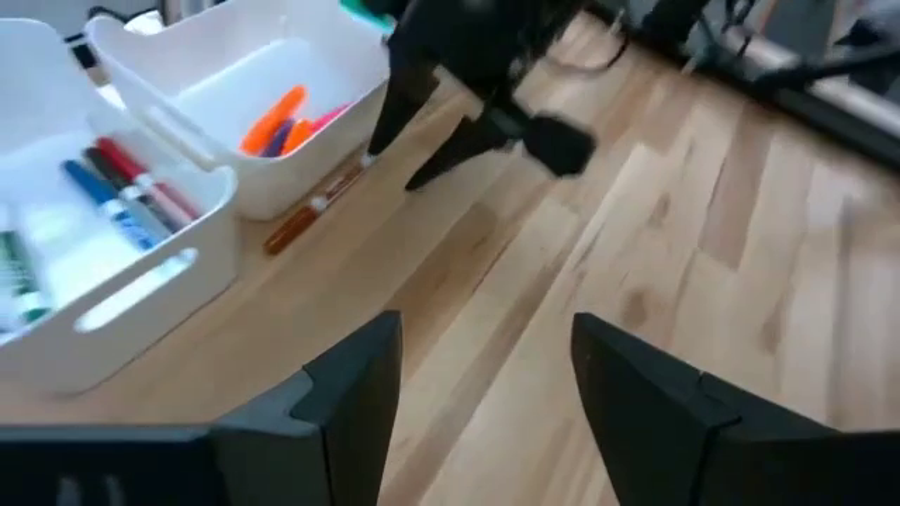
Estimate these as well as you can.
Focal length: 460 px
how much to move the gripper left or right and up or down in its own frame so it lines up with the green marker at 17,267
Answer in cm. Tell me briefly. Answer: Go 26.8cm to the left and 4.2cm down.
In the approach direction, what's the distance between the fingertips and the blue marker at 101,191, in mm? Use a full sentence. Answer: The axial distance from the jaws to the blue marker at 101,191 is 203mm.
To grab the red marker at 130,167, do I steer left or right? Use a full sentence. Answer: The red marker at 130,167 is positioned to the gripper's left.
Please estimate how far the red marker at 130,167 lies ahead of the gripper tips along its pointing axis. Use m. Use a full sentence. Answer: In the pointing direction, the distance still to close between the jaws and the red marker at 130,167 is 0.217m.
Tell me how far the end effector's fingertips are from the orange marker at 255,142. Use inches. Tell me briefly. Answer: The orange marker at 255,142 lies roughly 12.4in from the fingertips.
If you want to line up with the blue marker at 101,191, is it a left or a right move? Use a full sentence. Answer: The lateral correction needed for the blue marker at 101,191 is to the left.
